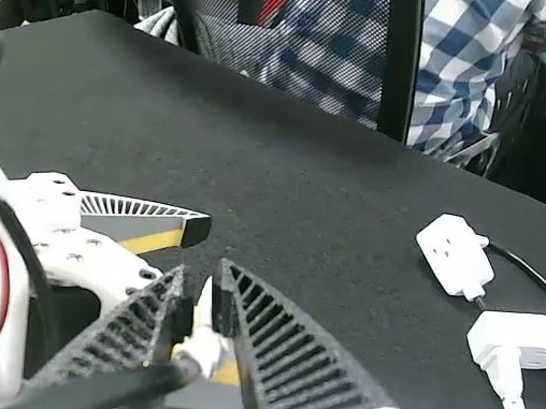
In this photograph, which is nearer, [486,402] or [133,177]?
[486,402]

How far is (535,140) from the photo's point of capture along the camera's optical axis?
3.665ft

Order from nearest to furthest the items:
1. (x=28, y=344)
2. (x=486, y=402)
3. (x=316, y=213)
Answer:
(x=28, y=344) → (x=486, y=402) → (x=316, y=213)

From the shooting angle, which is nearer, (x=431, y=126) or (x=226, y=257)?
(x=226, y=257)

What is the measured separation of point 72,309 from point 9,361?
21 mm

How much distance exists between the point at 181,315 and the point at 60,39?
53.7 centimetres

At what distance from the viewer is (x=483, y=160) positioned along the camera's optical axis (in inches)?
30.05

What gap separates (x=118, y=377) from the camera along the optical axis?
0.086 meters

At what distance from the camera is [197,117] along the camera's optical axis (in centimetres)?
45.5

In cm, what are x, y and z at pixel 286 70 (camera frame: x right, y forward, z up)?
(1.6, 60.6, 16.5)

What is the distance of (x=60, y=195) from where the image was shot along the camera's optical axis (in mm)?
180

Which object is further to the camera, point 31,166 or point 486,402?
point 31,166

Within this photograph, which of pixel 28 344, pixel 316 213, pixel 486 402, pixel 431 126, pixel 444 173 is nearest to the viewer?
pixel 28 344

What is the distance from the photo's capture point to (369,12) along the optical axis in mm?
504

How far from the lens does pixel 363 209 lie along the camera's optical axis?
0.376m

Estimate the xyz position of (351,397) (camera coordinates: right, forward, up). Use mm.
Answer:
(14, 87, -34)

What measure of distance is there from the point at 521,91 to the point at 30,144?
761mm

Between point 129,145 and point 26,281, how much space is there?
11.48 inches

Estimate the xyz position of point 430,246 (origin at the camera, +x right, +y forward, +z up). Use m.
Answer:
(0.104, 0.332, -0.028)

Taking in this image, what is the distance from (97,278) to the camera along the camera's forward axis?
0.140 meters

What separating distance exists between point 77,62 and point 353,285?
386 millimetres

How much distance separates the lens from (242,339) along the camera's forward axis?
10.6cm
